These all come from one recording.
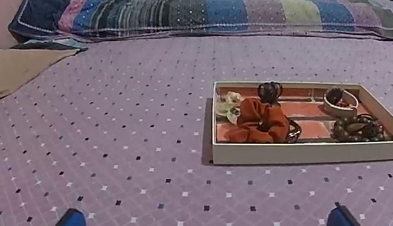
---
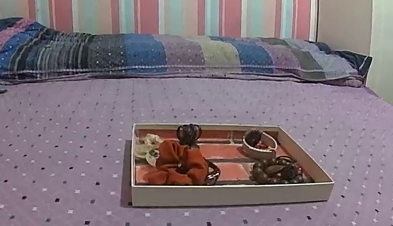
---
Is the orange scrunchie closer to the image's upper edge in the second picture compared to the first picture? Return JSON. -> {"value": "no"}
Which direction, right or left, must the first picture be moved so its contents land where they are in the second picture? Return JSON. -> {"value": "left"}
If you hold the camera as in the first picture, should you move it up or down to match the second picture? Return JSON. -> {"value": "up"}
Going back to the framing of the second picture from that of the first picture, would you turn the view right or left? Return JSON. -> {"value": "right"}
